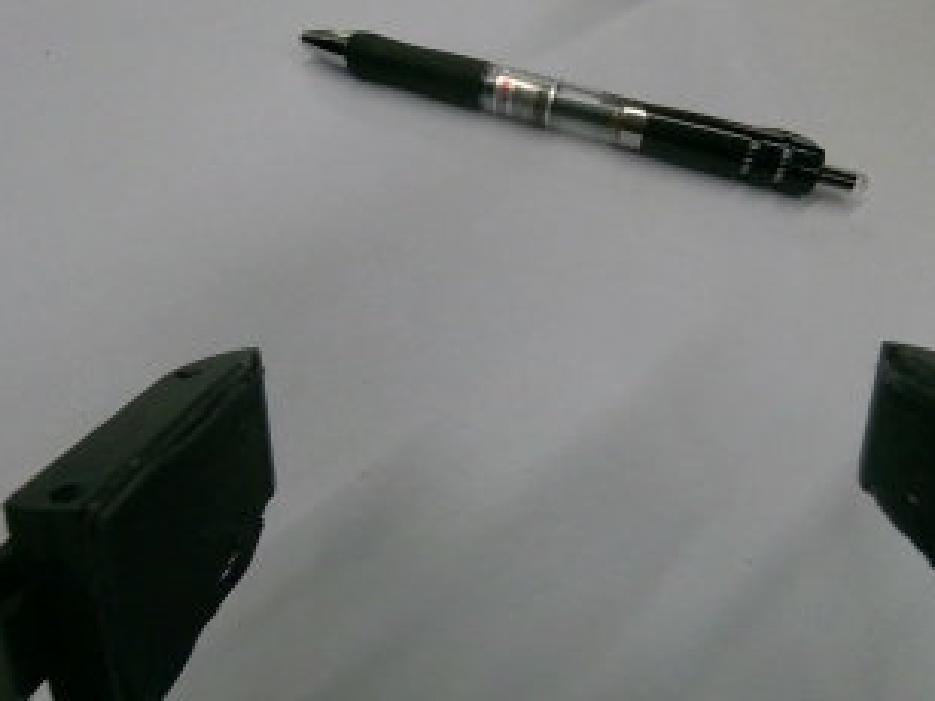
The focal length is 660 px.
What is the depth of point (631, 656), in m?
0.111
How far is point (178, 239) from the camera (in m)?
0.156
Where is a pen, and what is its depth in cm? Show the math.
Location: (759, 156)
Edge pixels: (306, 33), (862, 183)
Size in pixels = sqrt((862 - 306)^2 + (183 - 33)^2) = 576 px
Physical size: about 15.1 cm
Depth = focal length * physical size / size in pixels = 660 * 15.1 / 576 = 17.3 cm
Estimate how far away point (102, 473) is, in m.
0.061
